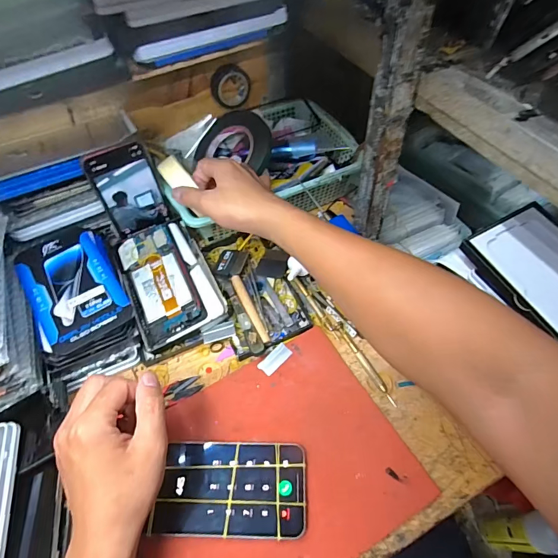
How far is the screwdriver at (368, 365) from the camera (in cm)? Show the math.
Edge pixels: (340, 326), (395, 407)
Physical size parallel to the image plane ≈ 10.9 cm
Size in the image = √((395 - 340)² + (407 - 326)²) = 98 px
Focal length ≈ 380 px
Distance from the camera = focal length × physical size / size in the image = 380 × 10.9 / 98 = 42.3 cm
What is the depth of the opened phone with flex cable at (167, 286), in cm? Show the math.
Edge pixels: (138, 232), (178, 334)
Physical size parallel to the image plane ≈ 13.6 cm
Size in the image = √((178 - 138)² + (334 - 232)²) = 110 px
Distance from the camera = focal length × physical size / size in the image = 380 × 13.6 / 110 = 47.0 cm
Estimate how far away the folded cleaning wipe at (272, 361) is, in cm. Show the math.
Edge pixels: (262, 371), (287, 347)
Physical size parallel to the image plane ≈ 4.0 cm
Size in the image = √((287 - 262)² + (371 - 347)²) = 35 px
Distance from the camera = focal length × physical size / size in the image = 380 × 4.0 / 35 = 43.4 cm
